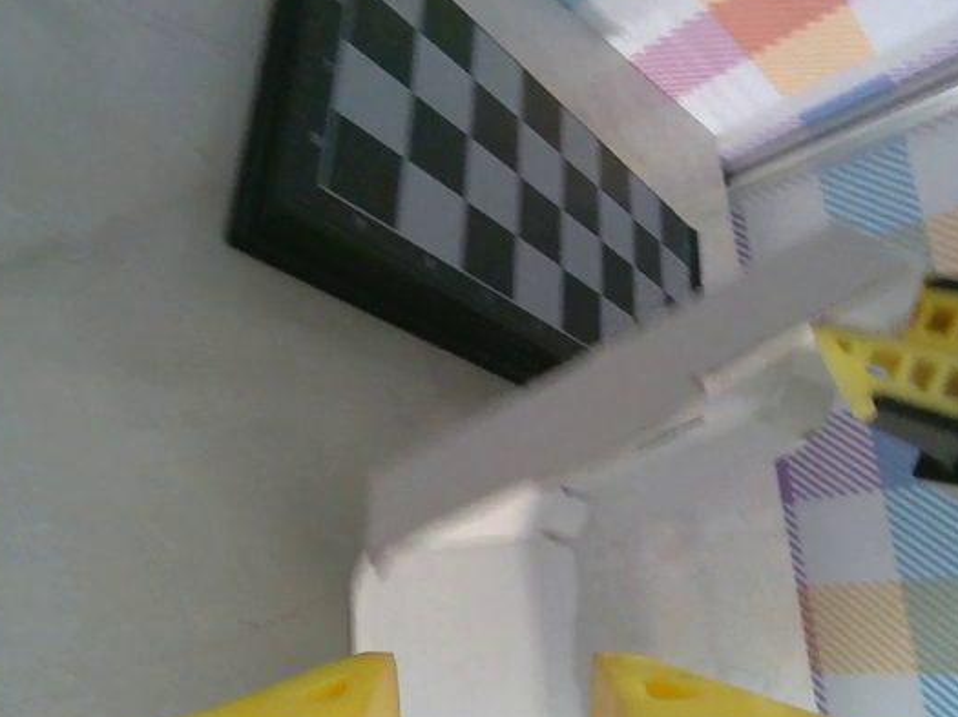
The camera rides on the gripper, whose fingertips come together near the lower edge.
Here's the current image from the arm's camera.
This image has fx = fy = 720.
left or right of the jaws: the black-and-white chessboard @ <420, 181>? left
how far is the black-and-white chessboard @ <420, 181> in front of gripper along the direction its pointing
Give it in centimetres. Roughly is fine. around 28 centimeters
